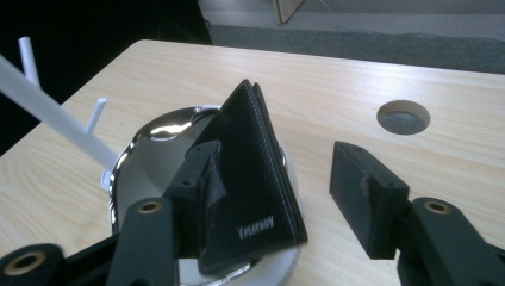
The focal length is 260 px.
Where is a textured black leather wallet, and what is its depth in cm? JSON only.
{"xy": [255, 227], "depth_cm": 13.9}
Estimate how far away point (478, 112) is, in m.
0.254
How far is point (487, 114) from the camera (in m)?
0.250
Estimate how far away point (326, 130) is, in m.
0.288
